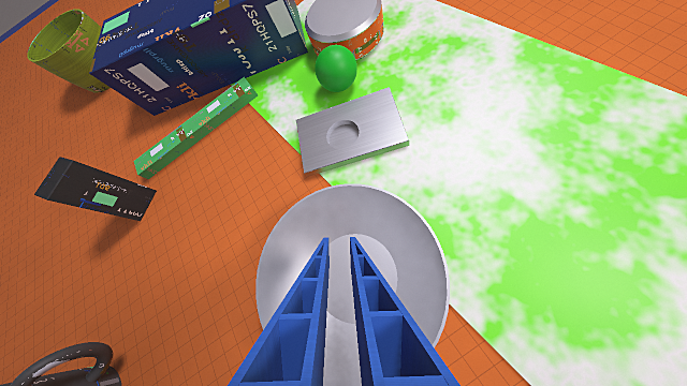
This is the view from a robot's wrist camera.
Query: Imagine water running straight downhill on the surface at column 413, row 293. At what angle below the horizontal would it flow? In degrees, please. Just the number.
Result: 41
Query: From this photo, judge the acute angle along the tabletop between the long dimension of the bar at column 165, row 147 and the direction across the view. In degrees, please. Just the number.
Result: 35
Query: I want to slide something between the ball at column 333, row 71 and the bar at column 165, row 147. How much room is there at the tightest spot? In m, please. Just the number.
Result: 0.084
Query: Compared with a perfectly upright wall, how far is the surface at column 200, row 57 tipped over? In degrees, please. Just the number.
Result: 0
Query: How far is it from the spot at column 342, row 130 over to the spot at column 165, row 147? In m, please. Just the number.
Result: 0.212
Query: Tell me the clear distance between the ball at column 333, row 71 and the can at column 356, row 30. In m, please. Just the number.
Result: 0.005
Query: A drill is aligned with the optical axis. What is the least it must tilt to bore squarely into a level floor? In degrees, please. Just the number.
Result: 25
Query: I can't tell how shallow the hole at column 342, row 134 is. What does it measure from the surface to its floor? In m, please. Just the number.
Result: 0.008
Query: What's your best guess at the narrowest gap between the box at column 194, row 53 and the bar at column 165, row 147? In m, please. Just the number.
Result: 0.014
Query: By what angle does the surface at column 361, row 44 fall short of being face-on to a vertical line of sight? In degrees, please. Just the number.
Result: 90
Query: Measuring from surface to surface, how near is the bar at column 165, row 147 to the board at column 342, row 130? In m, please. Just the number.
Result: 0.077
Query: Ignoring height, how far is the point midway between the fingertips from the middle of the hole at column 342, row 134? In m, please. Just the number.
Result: 0.119
